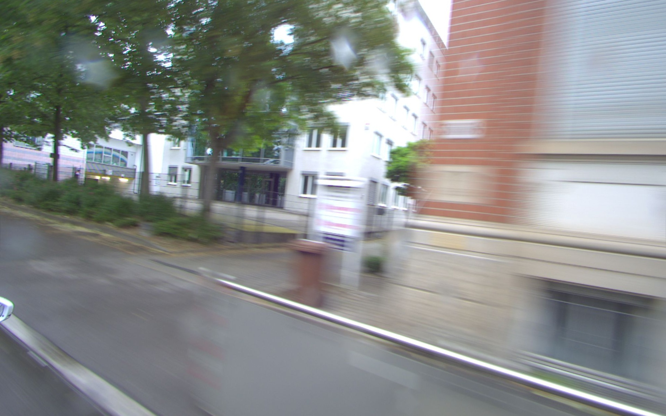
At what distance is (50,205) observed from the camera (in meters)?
11.6

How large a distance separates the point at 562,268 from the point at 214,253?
290 inches

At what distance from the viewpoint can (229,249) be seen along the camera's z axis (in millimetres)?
9019

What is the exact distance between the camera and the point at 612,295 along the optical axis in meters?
3.13

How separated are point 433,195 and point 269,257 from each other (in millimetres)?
6076

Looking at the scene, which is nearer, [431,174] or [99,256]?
[431,174]

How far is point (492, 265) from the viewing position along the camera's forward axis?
3295mm

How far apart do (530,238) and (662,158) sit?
1.21 m

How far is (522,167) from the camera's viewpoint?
3.43 m

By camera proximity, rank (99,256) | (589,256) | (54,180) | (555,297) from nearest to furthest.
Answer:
(589,256) → (555,297) → (99,256) → (54,180)

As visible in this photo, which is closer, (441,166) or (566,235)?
(566,235)

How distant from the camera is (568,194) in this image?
330 centimetres

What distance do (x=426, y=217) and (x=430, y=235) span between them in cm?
24

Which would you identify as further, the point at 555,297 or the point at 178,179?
the point at 178,179

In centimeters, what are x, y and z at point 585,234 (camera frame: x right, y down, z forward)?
(232, 15, 317)

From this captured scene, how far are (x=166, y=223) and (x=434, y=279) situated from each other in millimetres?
7263

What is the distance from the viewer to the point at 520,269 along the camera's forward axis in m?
3.32

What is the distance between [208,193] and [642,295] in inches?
337

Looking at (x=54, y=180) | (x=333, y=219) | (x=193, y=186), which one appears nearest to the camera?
(x=333, y=219)

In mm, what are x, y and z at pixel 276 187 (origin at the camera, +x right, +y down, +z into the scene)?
(-5238, -2632, 31032)

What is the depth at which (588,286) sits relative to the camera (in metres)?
3.05

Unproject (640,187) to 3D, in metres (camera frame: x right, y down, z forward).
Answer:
(2.71, -0.26, 3.03)

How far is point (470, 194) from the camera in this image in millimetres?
3547
